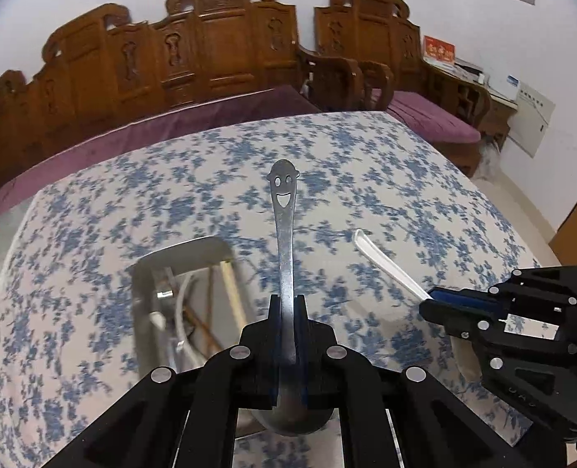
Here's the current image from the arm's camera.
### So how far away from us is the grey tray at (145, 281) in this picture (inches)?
~10.5 inches

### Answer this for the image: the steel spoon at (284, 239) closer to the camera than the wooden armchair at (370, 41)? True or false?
True

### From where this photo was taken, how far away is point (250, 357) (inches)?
~3.1 inches

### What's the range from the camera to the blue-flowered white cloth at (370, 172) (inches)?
~18.0 inches

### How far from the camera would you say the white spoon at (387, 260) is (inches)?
~6.7 inches

